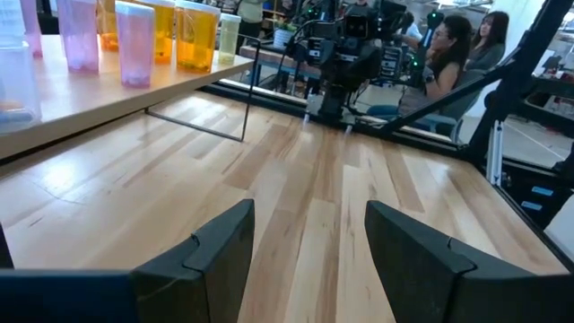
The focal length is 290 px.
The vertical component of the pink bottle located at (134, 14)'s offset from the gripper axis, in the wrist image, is 87 millimetres up.
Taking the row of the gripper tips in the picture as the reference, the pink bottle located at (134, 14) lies above it.
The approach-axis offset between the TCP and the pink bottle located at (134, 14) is 145 millimetres.
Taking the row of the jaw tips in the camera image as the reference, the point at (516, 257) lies below it.
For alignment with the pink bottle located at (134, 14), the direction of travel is left.
